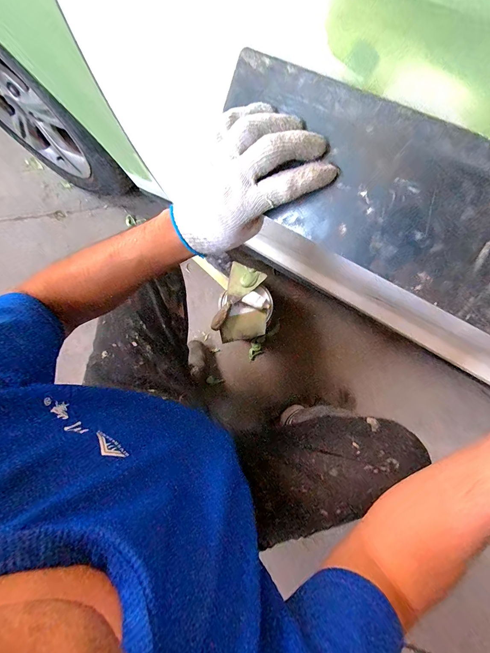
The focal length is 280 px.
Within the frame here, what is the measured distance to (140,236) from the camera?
0.950 feet

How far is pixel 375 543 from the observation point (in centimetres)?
29.2

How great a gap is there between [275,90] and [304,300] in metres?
0.66

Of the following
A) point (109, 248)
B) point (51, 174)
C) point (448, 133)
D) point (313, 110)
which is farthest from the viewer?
point (51, 174)

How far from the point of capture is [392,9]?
20.2 centimetres

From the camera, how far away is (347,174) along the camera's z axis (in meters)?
0.23

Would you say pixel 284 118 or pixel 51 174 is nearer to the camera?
pixel 284 118

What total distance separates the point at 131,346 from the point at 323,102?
442 mm

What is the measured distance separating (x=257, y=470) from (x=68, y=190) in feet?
3.30

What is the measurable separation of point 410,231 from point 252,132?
5.87 inches

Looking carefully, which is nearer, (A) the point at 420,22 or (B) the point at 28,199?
(A) the point at 420,22

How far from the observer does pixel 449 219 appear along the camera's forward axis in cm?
21.5

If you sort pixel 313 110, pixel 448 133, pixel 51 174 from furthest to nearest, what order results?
pixel 51 174 > pixel 313 110 > pixel 448 133

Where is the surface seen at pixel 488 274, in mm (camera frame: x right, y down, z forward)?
(188, -40, 215)

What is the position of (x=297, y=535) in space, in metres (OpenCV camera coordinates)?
(0.079, 0.317, 0.422)

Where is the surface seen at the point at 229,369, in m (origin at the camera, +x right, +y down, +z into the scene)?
(-0.048, 0.134, 0.867)

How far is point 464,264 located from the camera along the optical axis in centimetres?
21.9

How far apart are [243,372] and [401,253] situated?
2.246ft

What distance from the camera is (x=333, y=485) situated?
0.40m

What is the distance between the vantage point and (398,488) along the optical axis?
307 mm

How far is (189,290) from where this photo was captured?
877 mm

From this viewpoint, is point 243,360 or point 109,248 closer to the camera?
point 109,248
